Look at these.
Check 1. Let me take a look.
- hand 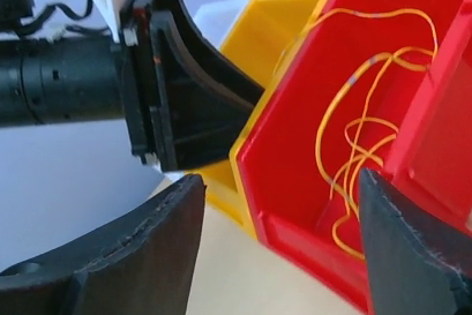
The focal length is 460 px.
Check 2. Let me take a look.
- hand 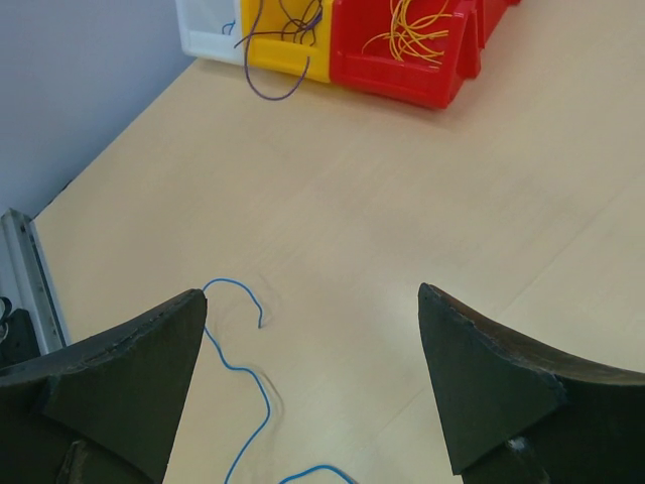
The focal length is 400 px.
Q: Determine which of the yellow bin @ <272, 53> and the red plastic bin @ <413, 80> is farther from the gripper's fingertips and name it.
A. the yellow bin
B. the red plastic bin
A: A
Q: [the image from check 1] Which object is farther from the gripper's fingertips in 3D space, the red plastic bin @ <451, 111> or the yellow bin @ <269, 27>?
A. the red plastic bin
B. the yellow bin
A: B
